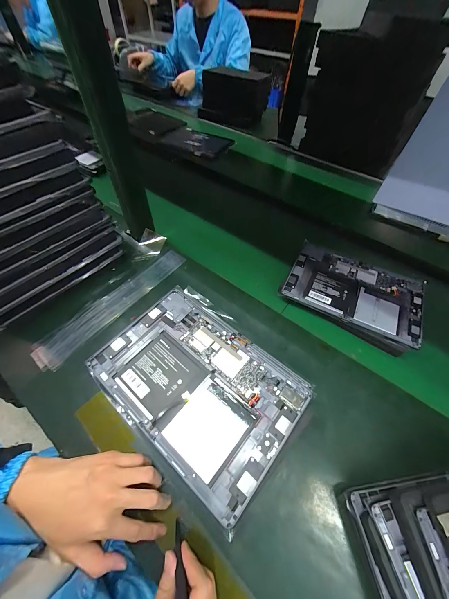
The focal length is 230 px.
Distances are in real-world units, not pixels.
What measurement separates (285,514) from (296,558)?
39 mm

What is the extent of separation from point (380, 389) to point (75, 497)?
0.440m

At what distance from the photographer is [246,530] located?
29.3cm

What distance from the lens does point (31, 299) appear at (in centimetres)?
42.9

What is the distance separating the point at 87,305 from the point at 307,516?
0.511 metres

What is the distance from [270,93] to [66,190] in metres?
1.126

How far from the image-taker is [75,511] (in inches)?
9.55

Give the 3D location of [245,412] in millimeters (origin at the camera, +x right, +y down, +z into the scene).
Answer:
(25, 138, 288)

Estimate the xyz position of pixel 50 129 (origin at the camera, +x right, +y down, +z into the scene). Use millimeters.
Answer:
(-241, -236, 325)

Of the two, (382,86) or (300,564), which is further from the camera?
(382,86)

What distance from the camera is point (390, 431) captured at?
1.159 feet

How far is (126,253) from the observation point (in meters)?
0.528

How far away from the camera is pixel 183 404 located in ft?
0.951

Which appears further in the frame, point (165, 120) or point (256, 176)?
point (165, 120)

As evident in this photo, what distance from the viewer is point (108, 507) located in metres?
0.245

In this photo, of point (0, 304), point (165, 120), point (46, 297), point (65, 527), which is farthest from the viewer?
point (165, 120)

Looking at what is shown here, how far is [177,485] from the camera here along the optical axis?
31.2 cm

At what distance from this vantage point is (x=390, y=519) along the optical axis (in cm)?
25.8

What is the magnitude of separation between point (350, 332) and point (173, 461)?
1.197ft

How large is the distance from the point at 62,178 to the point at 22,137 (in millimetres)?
60

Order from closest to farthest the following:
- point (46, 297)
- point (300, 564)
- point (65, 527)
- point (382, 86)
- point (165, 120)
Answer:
1. point (65, 527)
2. point (300, 564)
3. point (46, 297)
4. point (382, 86)
5. point (165, 120)

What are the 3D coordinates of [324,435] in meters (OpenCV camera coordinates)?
(0.150, 0.205, 0.353)

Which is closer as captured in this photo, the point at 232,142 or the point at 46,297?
the point at 46,297
